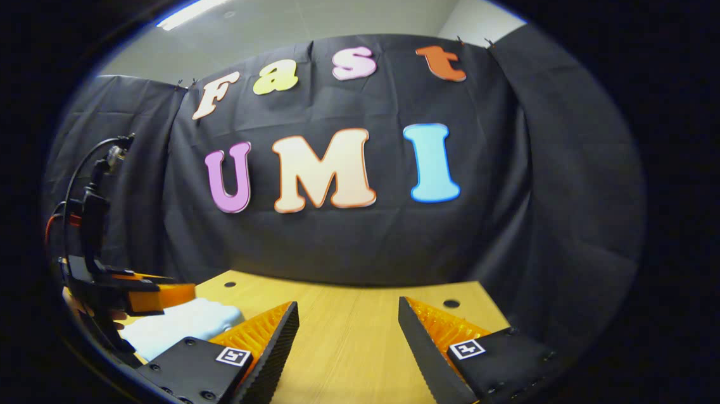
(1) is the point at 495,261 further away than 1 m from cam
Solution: No
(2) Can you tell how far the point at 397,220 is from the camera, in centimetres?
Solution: About 66.5 cm
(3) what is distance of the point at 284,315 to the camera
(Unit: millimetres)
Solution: About 110 mm
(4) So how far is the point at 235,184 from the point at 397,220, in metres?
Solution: About 0.632 m
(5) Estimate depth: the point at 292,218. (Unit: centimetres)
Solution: About 68.6 cm
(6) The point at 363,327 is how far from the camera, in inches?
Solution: About 17.5 in
